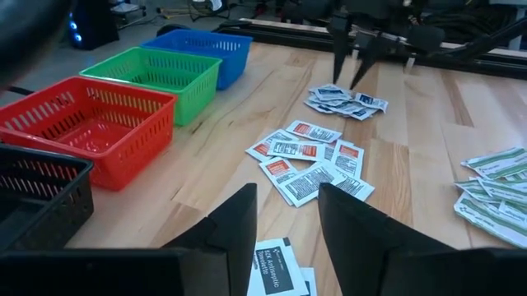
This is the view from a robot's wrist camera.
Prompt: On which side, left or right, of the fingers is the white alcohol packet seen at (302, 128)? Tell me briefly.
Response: Easy: right.

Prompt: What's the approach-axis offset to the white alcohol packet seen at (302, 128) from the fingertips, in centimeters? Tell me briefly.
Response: 23.6 centimetres forward.

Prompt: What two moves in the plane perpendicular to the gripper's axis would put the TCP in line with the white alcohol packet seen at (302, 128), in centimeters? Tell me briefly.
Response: Go 3.7 centimetres right and 3.6 centimetres down.

